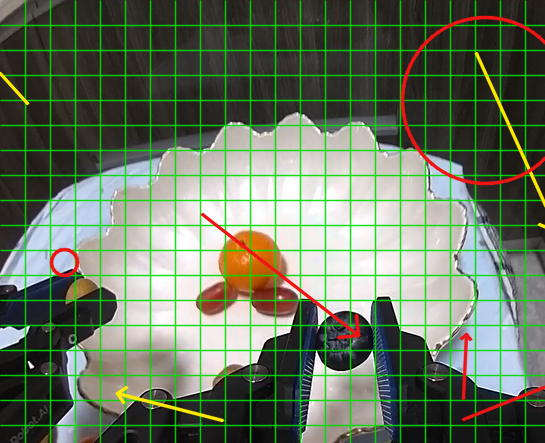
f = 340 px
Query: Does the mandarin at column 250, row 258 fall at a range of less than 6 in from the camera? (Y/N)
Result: N
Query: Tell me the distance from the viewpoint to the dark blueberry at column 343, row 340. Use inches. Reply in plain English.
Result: 4.1 in or so.
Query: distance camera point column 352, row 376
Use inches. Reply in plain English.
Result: It's about 7.4 in away.
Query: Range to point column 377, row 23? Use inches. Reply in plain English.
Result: Looks like 15.2 in.
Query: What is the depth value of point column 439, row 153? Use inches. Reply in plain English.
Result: 20.5 in from the camera.
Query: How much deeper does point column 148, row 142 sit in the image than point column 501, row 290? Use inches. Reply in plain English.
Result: Roughly 14.9 in farther from the camera.
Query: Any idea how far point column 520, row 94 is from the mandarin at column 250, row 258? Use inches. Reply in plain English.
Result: About 19.5 in.
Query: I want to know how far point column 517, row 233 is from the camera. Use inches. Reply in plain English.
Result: Somewhere near 25.2 in.
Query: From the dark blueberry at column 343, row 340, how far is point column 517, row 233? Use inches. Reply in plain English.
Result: They're about 30.0 in apart.
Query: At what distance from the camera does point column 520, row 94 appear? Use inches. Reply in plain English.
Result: Looks like 16.0 in.
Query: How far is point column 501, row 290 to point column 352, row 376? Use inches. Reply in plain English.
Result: I'd say 4.9 in.
